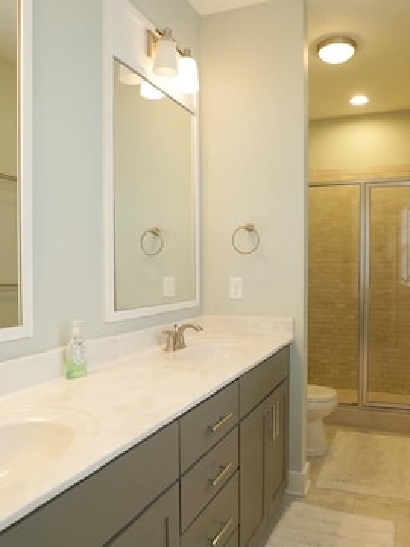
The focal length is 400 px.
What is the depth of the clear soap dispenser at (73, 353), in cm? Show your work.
Endpoints: (73, 320), (76, 378)
True size ≈ 19.7 cm
Apparent size = √((76 − 73)² + (378 − 320)²) = 58 px
Distance = focal length × true size ÷ apparent size = 400 × 19.7 ÷ 58 = 135.9 cm
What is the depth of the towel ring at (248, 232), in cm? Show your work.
Endpoints: (246, 223), (246, 255)
True size ≈ 18.3 cm
Apparent size = 255 − 223 = 32 px
Distance = focal length × true size ÷ apparent size = 400 × 18.3 ÷ 32 = 228.8 cm
